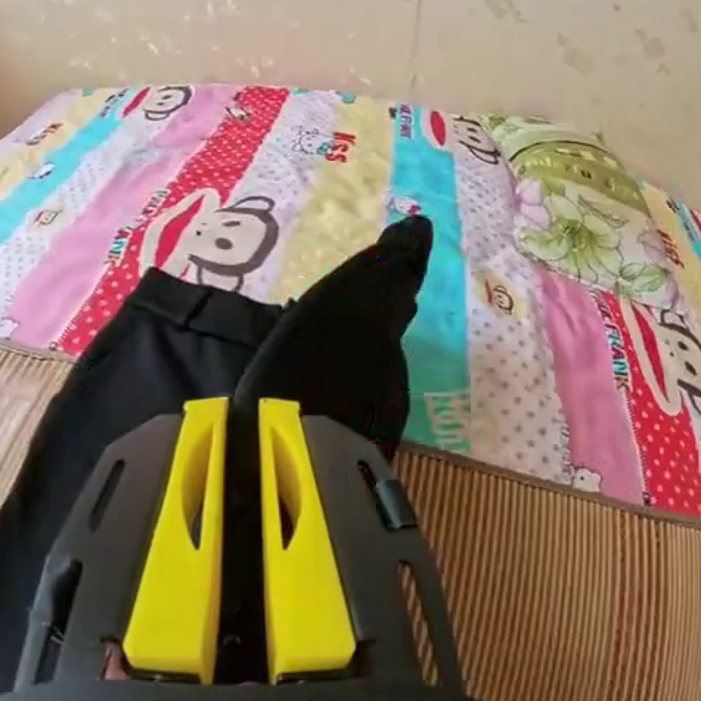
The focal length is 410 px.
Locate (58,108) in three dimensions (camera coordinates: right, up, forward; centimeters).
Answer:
(-71.3, 69.2, 81.9)

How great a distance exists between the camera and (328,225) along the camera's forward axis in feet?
1.879

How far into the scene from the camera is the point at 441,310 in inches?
19.64

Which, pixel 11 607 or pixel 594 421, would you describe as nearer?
pixel 11 607

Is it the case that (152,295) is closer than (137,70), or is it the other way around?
(152,295)

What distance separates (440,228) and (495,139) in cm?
39.4

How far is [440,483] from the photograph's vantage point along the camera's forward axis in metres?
0.362

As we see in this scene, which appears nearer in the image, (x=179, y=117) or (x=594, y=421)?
(x=594, y=421)

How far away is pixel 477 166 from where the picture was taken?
0.754 m

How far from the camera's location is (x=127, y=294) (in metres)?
0.444

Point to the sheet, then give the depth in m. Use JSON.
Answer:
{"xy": [560, 338], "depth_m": 0.513}

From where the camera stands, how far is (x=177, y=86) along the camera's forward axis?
886 millimetres

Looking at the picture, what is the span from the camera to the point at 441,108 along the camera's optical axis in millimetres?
905

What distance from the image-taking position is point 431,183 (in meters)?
0.685

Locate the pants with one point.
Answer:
(161, 397)

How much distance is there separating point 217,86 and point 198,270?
2.292 feet

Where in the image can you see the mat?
(589, 633)

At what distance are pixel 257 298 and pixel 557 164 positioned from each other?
633 millimetres

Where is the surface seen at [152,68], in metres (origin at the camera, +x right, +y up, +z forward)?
(-0.450, 0.759, 0.864)

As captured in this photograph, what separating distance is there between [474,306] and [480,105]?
0.652m
